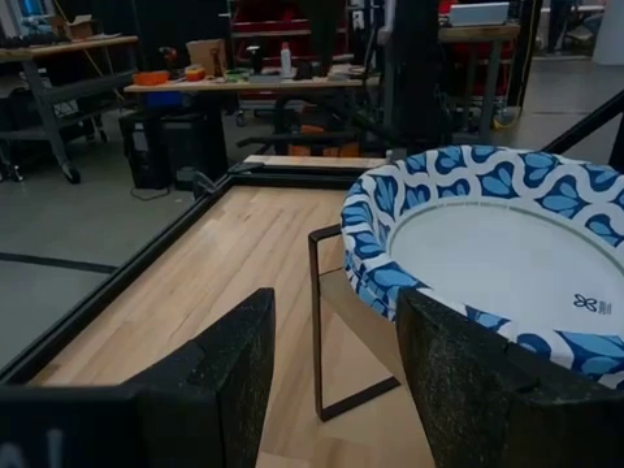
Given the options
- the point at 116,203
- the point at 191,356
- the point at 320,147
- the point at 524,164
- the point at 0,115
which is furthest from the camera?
the point at 0,115

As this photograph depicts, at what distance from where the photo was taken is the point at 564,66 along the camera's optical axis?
5.42 metres

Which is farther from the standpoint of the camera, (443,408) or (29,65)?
(29,65)

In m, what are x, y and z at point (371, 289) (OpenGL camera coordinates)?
(0.026, -0.025, -0.188)

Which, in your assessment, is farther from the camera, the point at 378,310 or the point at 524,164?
the point at 524,164

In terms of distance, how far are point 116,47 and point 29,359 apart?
12.930ft

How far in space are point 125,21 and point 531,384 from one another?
14.388 ft

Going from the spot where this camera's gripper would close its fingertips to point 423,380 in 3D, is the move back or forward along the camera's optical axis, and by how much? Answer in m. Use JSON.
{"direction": "back", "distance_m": 0.020}

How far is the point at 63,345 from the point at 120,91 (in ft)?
12.91

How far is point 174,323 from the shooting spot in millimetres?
479

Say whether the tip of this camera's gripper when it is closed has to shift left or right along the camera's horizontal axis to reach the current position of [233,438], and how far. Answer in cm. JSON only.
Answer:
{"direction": "left", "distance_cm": 2.0}

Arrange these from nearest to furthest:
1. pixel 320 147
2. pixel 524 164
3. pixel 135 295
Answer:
pixel 524 164 < pixel 135 295 < pixel 320 147

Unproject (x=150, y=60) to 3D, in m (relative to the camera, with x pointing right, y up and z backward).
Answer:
(-1.395, 1.494, -3.595)

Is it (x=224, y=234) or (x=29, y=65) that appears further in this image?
(x=29, y=65)

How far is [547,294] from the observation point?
0.757ft

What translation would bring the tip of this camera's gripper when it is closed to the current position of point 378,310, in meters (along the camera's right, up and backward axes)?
(0.022, -0.014, -0.082)

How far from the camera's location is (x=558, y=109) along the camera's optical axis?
412.9cm

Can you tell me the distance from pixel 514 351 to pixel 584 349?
0.10 meters

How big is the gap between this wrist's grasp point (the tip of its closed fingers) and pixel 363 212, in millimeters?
119

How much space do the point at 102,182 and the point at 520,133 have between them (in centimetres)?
354.9

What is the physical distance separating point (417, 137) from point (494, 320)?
60.4 cm

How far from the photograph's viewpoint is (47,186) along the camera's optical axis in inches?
134.08

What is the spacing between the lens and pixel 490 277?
0.801 feet

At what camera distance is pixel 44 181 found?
3537mm

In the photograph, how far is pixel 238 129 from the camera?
399.4cm

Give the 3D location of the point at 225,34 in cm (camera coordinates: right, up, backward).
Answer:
(-75.6, 174.1, -366.3)

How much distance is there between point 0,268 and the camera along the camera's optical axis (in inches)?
89.70
